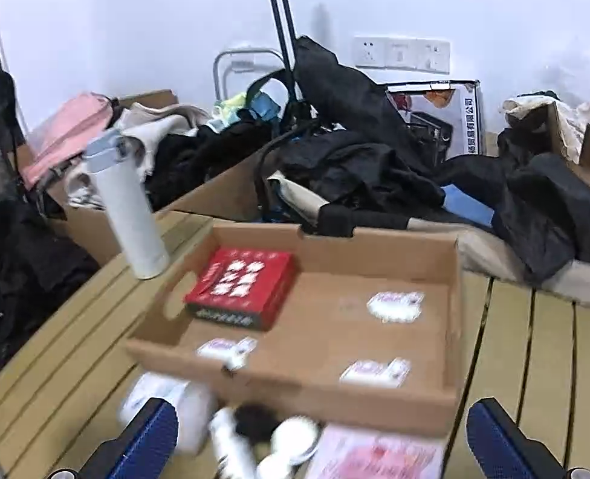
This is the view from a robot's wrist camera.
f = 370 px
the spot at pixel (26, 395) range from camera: 14.7 inches
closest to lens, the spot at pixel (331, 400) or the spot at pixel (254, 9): the spot at pixel (331, 400)
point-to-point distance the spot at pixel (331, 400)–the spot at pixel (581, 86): 33.5 inches
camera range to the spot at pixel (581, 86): 23.8 inches
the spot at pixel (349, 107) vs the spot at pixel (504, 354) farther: the spot at pixel (349, 107)
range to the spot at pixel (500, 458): 2.9 inches
